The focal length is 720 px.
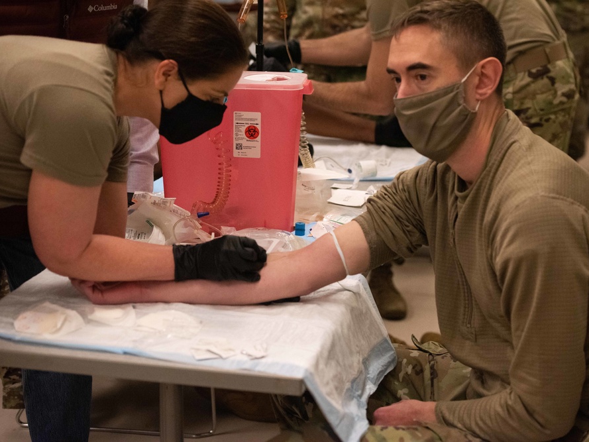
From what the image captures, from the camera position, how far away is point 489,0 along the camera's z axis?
272cm

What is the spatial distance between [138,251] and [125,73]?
34 centimetres

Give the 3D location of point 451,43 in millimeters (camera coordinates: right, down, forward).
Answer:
(309, -350, 1423)

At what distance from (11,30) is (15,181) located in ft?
3.18

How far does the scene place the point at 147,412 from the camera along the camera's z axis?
2.41 m

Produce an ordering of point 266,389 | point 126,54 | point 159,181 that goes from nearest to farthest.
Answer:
point 266,389 → point 126,54 → point 159,181

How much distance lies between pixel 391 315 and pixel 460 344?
163 cm

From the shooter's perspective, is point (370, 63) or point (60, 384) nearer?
point (60, 384)

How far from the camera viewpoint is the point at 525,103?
286cm

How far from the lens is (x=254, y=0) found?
1.99 meters

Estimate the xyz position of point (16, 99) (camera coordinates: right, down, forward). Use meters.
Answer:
(-0.48, -0.21, 1.24)

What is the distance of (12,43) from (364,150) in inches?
67.5

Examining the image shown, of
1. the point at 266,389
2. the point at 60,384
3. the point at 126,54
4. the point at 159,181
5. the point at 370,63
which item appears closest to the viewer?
the point at 266,389

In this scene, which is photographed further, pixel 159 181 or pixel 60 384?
pixel 159 181

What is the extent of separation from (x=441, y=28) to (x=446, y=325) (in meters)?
0.61

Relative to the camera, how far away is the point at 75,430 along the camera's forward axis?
1.85m

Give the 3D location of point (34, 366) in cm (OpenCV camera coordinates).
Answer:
(-44, 24, 122)

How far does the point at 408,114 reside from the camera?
57.2 inches

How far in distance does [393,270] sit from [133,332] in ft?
8.20

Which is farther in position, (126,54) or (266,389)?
(126,54)

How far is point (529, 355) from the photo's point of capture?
1.26 meters

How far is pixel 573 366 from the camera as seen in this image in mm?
1254

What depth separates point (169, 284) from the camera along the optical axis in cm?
142
